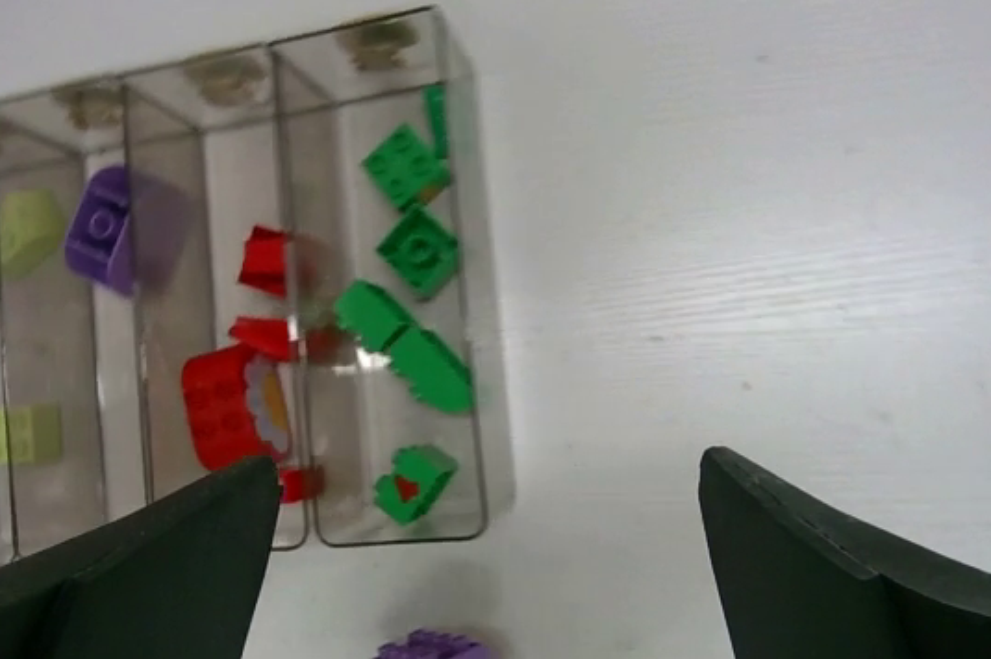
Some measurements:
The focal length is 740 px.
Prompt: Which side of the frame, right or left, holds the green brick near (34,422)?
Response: left

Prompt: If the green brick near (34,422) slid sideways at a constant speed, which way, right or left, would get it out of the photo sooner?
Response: left

